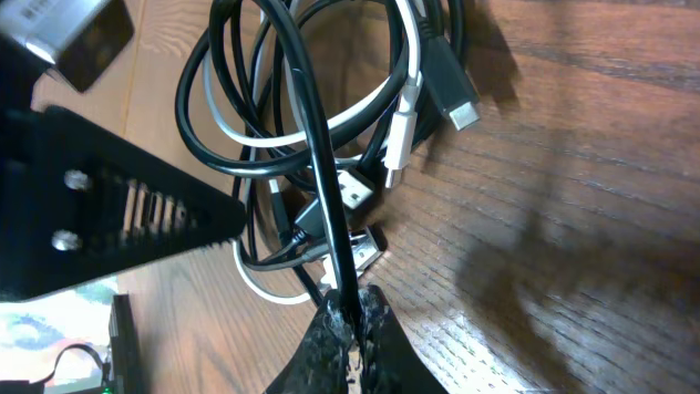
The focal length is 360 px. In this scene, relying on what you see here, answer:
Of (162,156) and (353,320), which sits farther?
(162,156)

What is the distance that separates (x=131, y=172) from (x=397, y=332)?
109 millimetres

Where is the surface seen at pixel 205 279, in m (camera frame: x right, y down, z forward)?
(-0.114, 0.065, 0.282)

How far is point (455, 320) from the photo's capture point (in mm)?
106

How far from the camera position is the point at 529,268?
9.1cm

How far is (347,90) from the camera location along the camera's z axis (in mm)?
157

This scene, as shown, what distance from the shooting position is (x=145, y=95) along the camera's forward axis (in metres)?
0.602

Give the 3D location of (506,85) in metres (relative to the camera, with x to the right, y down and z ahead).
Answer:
(0.044, -0.031, 0.100)

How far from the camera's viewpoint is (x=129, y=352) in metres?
0.460

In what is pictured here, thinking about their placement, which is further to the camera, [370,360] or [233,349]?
[233,349]

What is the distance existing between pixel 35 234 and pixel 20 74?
0.165 feet

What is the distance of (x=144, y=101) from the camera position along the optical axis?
607 millimetres

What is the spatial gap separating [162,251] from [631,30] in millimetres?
155

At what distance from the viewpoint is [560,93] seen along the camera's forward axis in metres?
0.089

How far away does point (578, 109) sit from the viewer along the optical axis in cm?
8.5

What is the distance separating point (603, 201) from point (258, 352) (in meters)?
0.183

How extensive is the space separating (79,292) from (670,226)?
1.118 meters

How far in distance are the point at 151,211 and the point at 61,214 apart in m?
0.027

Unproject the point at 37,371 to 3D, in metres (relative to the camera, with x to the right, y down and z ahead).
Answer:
(-0.773, 0.431, 0.874)

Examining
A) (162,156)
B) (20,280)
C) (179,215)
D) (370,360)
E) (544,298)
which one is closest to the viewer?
(370,360)

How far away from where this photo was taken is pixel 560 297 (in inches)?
3.33

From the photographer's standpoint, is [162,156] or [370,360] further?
[162,156]

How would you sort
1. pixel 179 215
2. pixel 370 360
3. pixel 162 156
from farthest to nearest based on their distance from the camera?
pixel 162 156, pixel 179 215, pixel 370 360
